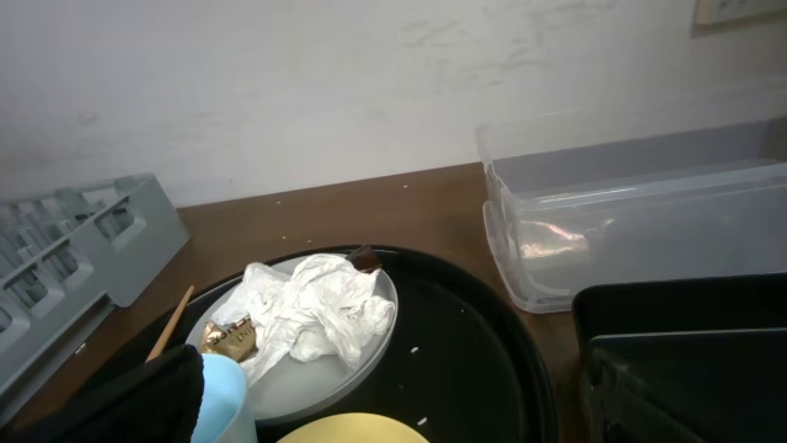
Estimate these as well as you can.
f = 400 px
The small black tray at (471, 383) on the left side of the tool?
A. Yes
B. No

B. No

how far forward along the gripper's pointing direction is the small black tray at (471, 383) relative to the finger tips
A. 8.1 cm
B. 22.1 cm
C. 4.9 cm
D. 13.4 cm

D. 13.4 cm

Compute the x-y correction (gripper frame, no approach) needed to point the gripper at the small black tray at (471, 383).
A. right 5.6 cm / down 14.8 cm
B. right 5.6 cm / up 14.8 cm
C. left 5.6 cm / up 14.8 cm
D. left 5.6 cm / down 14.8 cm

A. right 5.6 cm / down 14.8 cm

